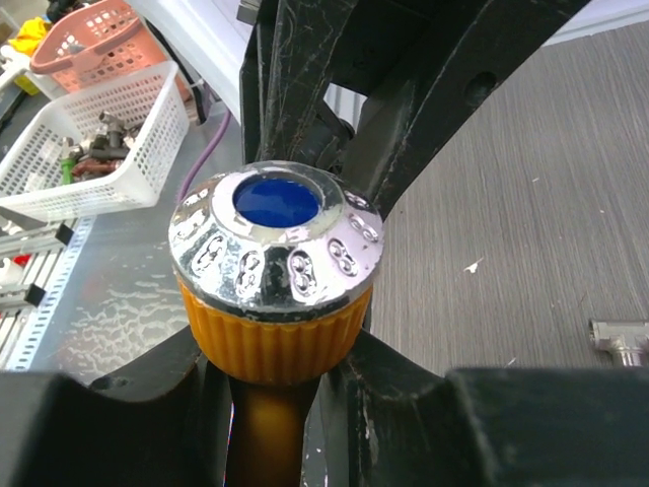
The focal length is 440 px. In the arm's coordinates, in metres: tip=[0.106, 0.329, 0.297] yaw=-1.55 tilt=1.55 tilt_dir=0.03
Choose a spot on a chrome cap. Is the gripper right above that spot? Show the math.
Chrome cap: pixel (278, 273)
Spot straight below the gripper: (405, 471)
Offset right in the image ≈ 0.028 m (measured in the arm's xy plane; from this camera angle, the point appears left of the landing spot)
Offset up in the image ≈ -0.040 m (measured in the arm's xy plane; from this camera angle, the point appears above the landing spot)
Image right, in the arm's axes = (cos(yaw), sin(yaw)) = (cos(-1.55), sin(-1.55)) = (0.021, -1.000)
Image up, in the arm's axes = (-sin(yaw), cos(yaw)) = (1.000, 0.021)
Move = offset right × image right + offset up × image up = 0.028 × (0.021, -1.000) + (-0.040) × (1.000, 0.021) = (-0.039, -0.029) m
Goal = tip + move = (0.106, 0.329) + (-0.039, -0.029) = (0.067, 0.300) m
Distance to move = √((-0.039)² + (-0.029)²) = 0.049 m
Lined up (within 0.02 m)? 0.049 ≥ 0.02, so no
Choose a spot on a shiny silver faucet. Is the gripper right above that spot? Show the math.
Shiny silver faucet: pixel (628, 339)
Spot straight below the gripper: (405, 471)
Offset right in the image ≈ 0.184 m
Offset up in the image ≈ 0.070 m
Image right, in the arm's axes = (cos(yaw), sin(yaw)) = (cos(-1.55), sin(-1.55)) = (0.021, -1.000)
Image up, in the arm's axes = (-sin(yaw), cos(yaw)) = (1.000, 0.021)
Move = offset right × image right + offset up × image up = 0.184 × (0.021, -1.000) + 0.070 × (1.000, 0.021) = (0.074, -0.183) m
Goal = tip + move = (0.106, 0.329) + (0.074, -0.183) = (0.180, 0.146) m
Distance to move = √(0.074² + (-0.183)²) = 0.197 m
Lined up (within 0.02 m)? 0.197 ≥ 0.02, so no
